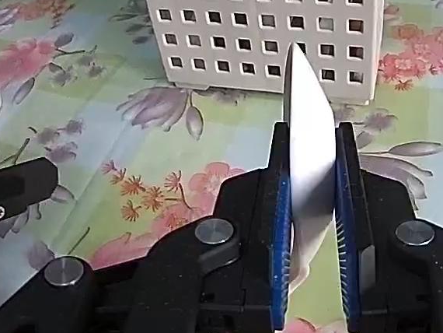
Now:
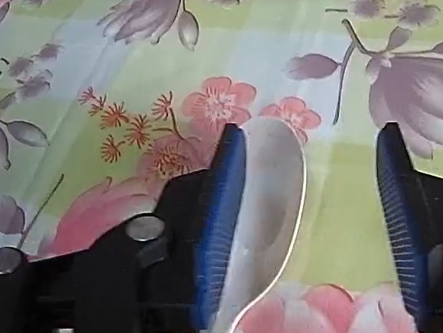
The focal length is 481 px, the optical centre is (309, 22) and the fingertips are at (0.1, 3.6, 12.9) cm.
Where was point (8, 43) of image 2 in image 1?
[34, 114]
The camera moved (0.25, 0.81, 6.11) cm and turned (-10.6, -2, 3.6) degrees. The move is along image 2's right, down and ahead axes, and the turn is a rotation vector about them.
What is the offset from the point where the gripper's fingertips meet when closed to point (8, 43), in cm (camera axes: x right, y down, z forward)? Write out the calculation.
Same point in image 1: (34, 114)
Lens distortion: too large to triangulate
Depth ~ 25.6 cm
Right of the camera ~ -18.7 cm
Down from the camera ~ 1.3 cm
Offset = (right, down, depth) - fingertips = (-18.7, 1.3, 25.6) - (0.1, 3.6, 12.9) = (-18.8, -2.3, 12.7) cm
Is that point where the fingertips would close? no
